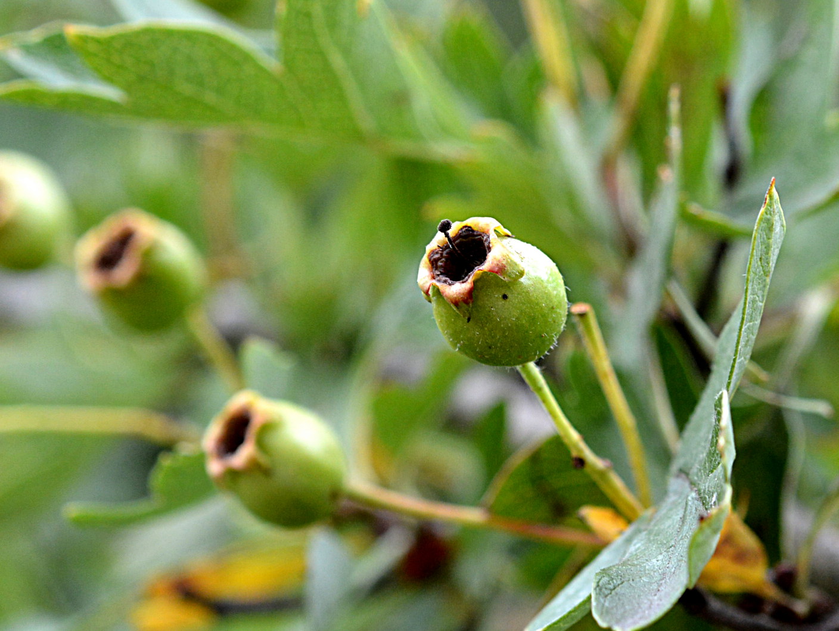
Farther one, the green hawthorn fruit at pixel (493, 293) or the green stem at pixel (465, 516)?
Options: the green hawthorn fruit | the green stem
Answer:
the green stem
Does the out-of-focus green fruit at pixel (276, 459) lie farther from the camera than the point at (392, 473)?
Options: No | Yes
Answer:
No
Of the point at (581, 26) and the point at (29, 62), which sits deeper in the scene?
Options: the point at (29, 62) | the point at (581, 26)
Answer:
the point at (581, 26)
